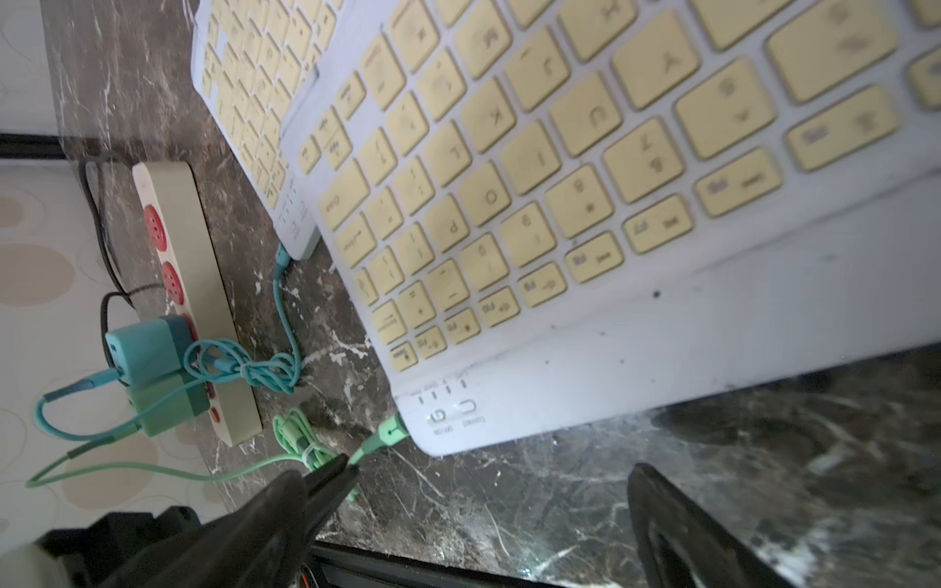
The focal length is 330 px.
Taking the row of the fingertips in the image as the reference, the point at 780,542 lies below it.
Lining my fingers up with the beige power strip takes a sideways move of 10 inches left.
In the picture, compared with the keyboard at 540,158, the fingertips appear lower.
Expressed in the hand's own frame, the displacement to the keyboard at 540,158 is 1 inch right, 3 inches up and 1 inch forward.
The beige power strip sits 10 inches from the camera.
